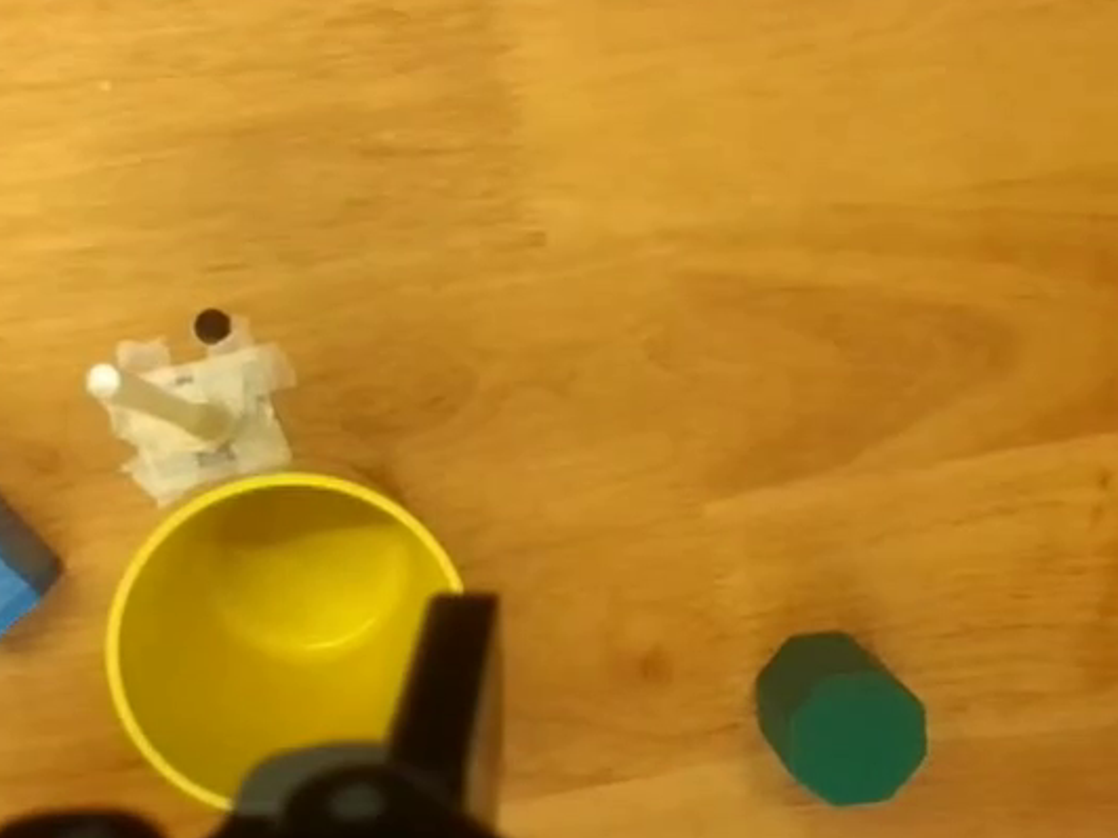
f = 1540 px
In reality, the dark green many-sided block is 4.9 centimeters wide.
The yellow cup located at [281, 584] sits 40.6 centimeters from the camera.
